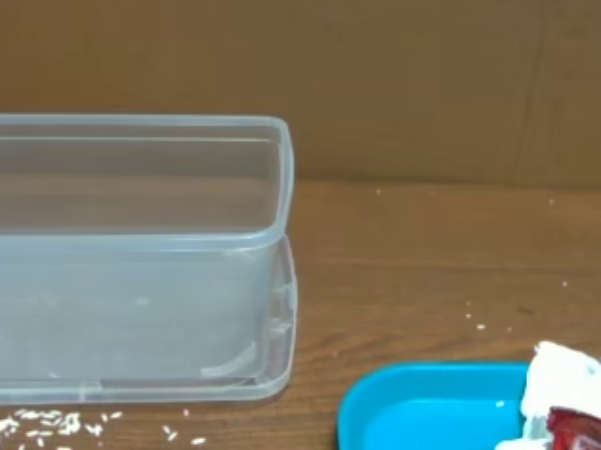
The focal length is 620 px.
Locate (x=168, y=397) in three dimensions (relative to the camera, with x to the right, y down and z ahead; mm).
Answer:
(-74, 98, 347)

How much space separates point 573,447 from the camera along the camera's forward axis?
0.932ft

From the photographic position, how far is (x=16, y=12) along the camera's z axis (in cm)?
56.3

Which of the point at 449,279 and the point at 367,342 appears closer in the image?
the point at 367,342

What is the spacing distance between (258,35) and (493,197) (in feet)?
0.87

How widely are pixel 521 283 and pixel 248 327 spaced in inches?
9.08

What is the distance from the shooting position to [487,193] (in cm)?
60.0

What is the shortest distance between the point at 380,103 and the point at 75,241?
0.35 m

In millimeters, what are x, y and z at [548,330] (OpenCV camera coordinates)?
(166, 71, 407)

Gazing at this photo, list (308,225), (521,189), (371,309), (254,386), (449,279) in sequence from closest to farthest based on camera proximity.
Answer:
(254,386) → (371,309) → (449,279) → (308,225) → (521,189)

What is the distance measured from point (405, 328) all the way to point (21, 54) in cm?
42.9

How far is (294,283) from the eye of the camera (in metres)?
0.46

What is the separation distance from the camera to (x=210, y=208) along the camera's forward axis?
482mm

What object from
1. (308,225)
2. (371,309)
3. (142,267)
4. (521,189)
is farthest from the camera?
(521,189)

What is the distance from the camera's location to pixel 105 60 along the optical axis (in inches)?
22.69

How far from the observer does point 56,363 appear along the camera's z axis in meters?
0.35

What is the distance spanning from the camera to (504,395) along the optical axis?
0.34m

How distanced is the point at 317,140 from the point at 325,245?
0.13 m

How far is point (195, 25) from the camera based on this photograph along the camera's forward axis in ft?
1.82

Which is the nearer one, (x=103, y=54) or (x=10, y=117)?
(x=10, y=117)

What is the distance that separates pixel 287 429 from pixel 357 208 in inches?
10.93

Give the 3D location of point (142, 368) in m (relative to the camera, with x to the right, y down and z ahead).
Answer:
(-0.090, 0.083, 0.351)
